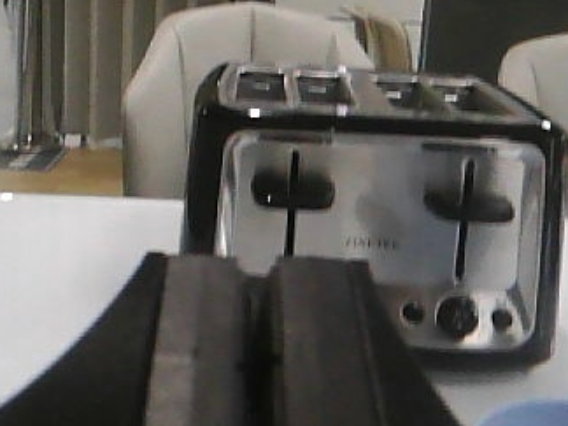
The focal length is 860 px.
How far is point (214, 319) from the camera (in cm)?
9.9
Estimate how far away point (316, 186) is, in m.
0.56
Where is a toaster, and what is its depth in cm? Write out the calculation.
Location: (425, 177)
Endpoints: (186, 199), (561, 228)
Apparent size = sqrt((561 - 186)^2 + (228 - 199)^2) = 376 px
Actual size ≈ 25.0 cm
Depth = focal length * actual size / apparent size = 860 * 25.0 / 376 = 57.2 cm
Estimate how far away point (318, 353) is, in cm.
9.3
